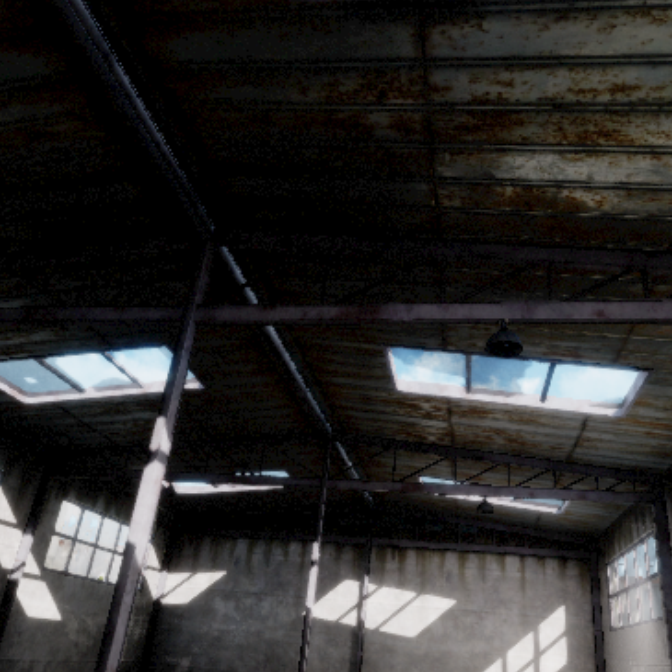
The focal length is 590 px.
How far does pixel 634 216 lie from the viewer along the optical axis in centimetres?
658

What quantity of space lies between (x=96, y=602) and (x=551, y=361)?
16341 millimetres

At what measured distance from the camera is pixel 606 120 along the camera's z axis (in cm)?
565

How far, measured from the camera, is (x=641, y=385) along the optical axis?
9.66 meters

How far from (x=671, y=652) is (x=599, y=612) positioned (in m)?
7.90

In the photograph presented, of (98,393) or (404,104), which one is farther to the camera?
(98,393)

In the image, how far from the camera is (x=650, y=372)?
9246mm

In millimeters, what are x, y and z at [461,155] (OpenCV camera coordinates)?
(1347, -1874, 6424)

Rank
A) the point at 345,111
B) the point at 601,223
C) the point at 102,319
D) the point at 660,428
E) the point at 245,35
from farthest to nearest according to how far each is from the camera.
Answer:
the point at 660,428
the point at 102,319
the point at 601,223
the point at 345,111
the point at 245,35

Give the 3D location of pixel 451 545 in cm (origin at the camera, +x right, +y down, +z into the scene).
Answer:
(423, 765, 2044)

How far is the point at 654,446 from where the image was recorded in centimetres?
1180

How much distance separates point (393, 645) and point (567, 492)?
9902mm

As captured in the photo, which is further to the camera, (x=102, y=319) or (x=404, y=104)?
(x=102, y=319)

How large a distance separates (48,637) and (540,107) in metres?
18.1

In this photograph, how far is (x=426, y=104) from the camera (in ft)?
19.6

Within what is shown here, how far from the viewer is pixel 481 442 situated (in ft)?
45.1

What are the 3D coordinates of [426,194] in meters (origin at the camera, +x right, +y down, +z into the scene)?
(1.07, -1.61, 7.03)

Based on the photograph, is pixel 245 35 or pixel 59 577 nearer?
pixel 245 35

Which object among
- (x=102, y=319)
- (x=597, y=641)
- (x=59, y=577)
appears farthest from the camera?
(x=597, y=641)

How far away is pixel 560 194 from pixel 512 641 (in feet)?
56.7

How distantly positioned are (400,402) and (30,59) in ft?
28.6

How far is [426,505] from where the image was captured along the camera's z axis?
2034 centimetres

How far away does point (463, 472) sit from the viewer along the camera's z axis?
16058mm
